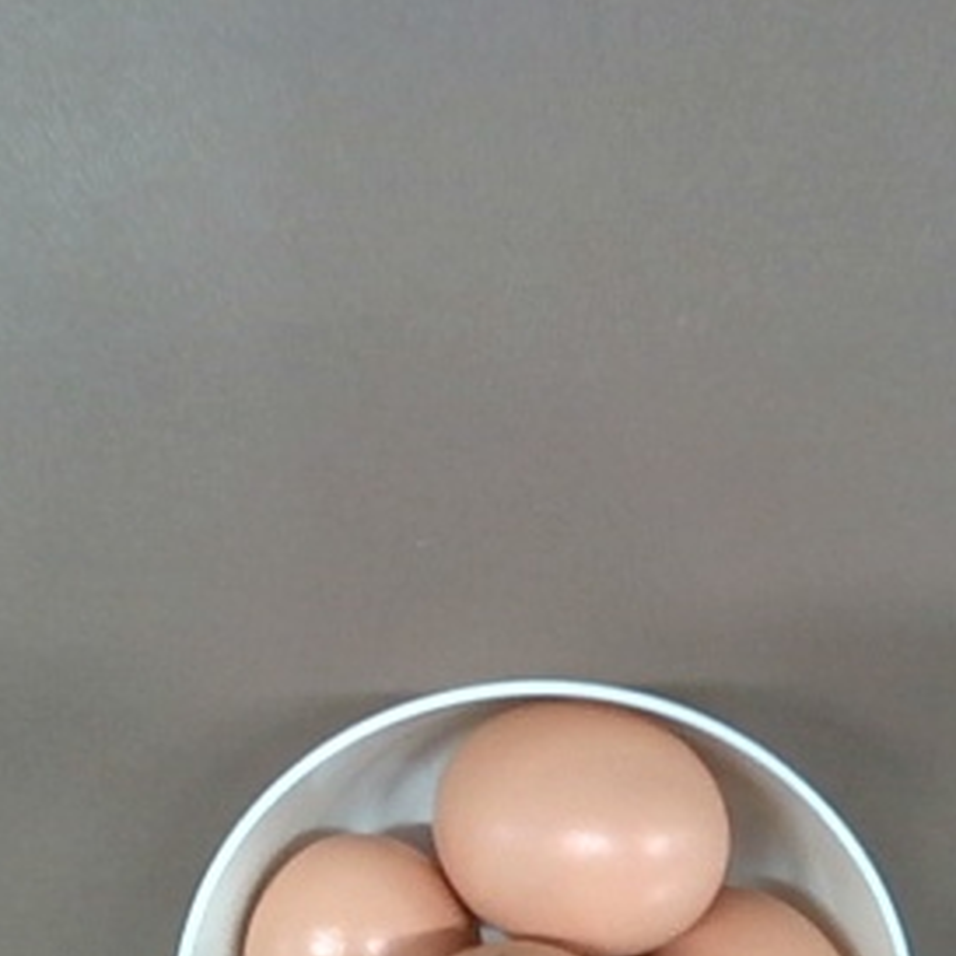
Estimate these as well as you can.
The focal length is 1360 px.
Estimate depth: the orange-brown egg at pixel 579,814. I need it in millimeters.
200 mm.
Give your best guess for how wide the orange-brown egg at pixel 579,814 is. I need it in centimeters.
5 cm.
